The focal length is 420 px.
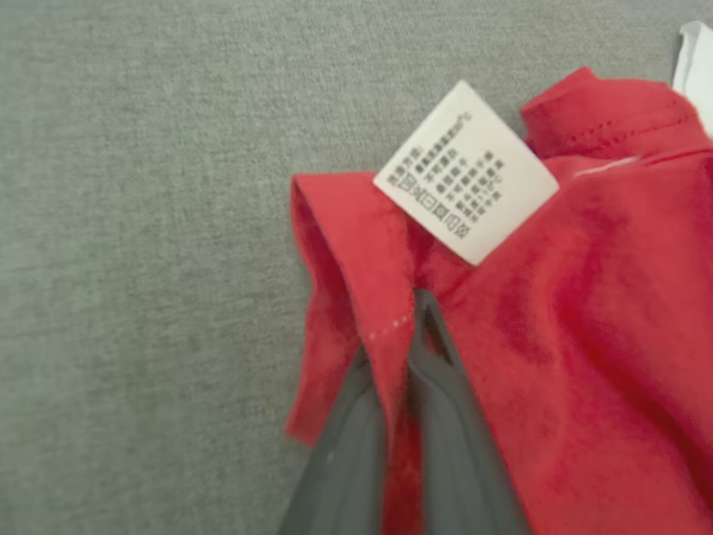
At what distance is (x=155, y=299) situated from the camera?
91 mm

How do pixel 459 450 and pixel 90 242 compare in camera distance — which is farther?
pixel 90 242

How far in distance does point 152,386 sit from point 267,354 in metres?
0.022

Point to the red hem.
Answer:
(359, 244)

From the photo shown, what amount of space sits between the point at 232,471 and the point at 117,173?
0.070m

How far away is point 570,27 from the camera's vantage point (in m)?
0.141

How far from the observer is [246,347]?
0.296ft

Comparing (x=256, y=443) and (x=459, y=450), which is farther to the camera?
(x=256, y=443)

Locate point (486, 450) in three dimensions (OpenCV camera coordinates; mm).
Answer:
(19, 27, 60)

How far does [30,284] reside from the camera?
9.0 centimetres

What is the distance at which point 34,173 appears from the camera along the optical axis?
9.7cm

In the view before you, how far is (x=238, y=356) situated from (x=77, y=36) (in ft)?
0.310

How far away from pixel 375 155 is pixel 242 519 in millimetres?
86

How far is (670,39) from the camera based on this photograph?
149 millimetres

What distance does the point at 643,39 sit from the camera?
14.6cm

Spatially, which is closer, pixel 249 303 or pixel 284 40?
pixel 249 303

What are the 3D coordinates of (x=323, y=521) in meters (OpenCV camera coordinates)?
(-0.004, 0.033, 0.055)

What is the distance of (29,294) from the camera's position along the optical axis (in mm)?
89
